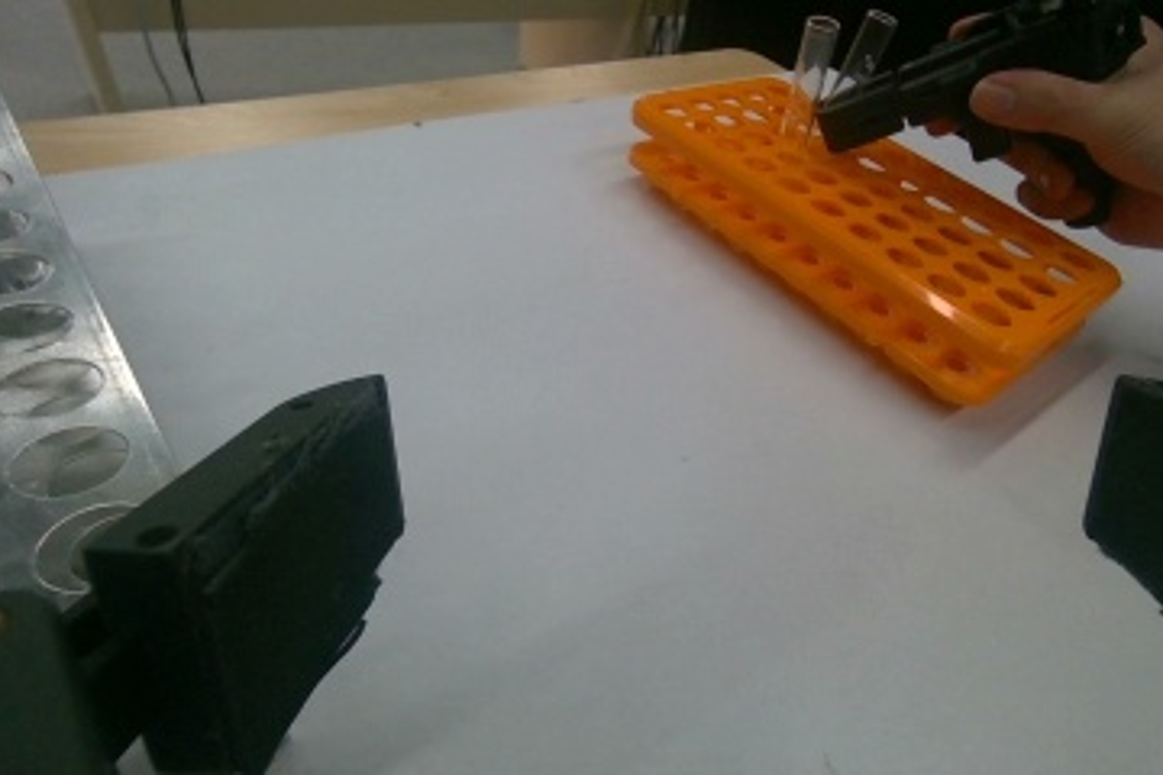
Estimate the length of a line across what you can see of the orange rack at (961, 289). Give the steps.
True size ≈ 24.4 cm
Edges: (634, 105), (1054, 347)
Size in the image = √((1054 - 634)² + (347 - 105)²) = 485 px
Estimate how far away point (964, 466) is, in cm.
29.2
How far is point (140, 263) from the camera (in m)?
0.289
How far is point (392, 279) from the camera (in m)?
0.311
